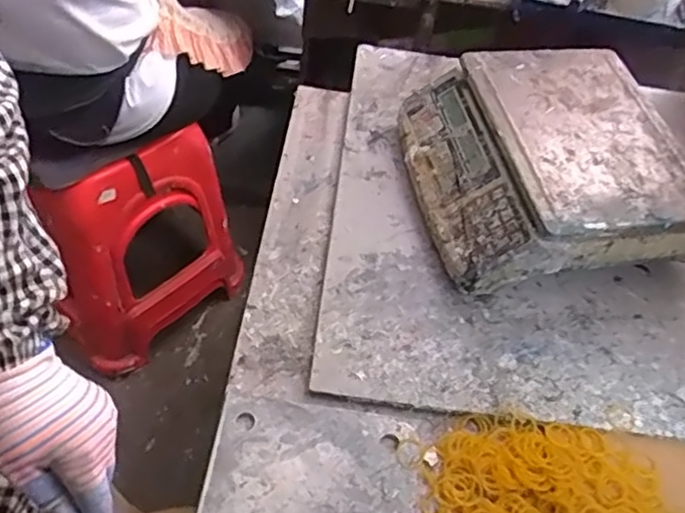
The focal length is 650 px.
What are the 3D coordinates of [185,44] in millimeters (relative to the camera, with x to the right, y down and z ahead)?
(-242, -327, 1014)

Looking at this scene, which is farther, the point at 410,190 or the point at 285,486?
the point at 410,190

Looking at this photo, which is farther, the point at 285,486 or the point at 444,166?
the point at 444,166

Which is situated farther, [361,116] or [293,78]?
[293,78]

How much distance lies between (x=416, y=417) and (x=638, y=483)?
0.698ft

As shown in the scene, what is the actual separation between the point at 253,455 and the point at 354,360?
135mm

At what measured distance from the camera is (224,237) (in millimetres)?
1355

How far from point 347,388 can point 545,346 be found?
0.702ft

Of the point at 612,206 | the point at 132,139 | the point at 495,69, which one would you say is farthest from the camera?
the point at 132,139

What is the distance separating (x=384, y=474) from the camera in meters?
0.593

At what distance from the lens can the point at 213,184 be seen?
125.5 cm

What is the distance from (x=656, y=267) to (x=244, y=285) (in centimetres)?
93.8

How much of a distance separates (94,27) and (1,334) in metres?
0.558

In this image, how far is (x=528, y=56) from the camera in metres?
0.763

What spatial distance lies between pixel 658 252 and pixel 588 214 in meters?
0.100

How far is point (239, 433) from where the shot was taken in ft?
2.006

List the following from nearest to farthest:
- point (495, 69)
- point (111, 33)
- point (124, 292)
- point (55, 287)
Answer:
point (55, 287) < point (495, 69) < point (111, 33) < point (124, 292)

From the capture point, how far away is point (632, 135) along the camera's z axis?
70.8cm

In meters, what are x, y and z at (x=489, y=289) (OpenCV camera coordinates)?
(0.158, 0.035, 0.690)

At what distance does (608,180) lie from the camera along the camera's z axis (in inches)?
26.09

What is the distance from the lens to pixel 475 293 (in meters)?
0.698

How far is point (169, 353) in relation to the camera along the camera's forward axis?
4.582 feet

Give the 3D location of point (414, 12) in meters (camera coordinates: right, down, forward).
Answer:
(0.126, -0.426, 1.137)
